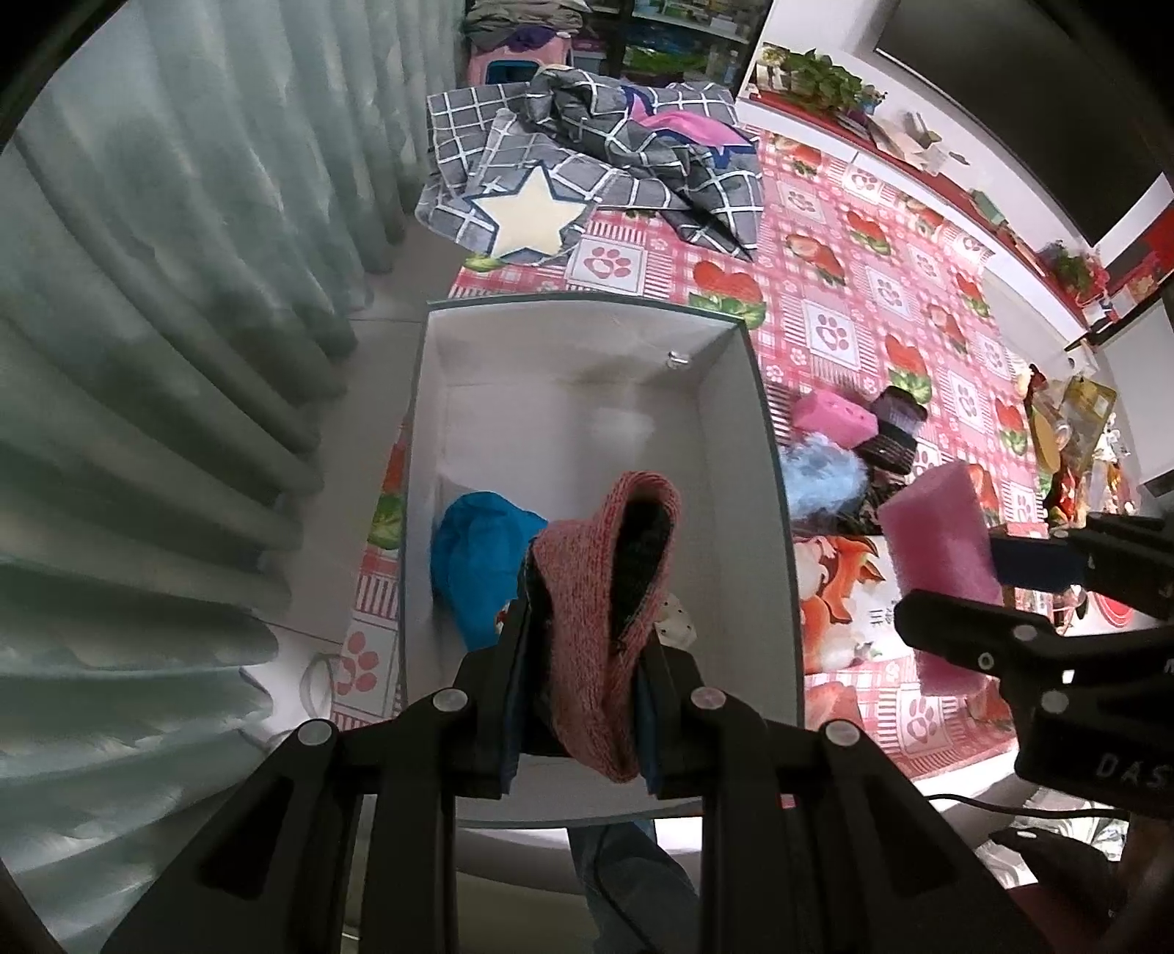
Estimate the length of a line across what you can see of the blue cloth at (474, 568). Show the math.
Actual span ~ 7.7 cm
Opposite edges: (454, 620), (503, 497)
Span in pixels = sqrt((503 - 454)**2 + (620 - 497)**2) = 132 px
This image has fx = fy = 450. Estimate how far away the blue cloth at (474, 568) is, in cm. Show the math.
Depth = focal length * actual span / span in pixels = 450 * 7.7 / 132 = 26.2 cm
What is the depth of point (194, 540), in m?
0.492
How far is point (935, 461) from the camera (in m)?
0.377
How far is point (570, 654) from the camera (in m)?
0.089
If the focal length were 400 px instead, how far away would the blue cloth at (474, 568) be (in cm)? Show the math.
Depth = focal length * actual span / span in pixels = 400 * 7.7 / 132 = 23.3 cm
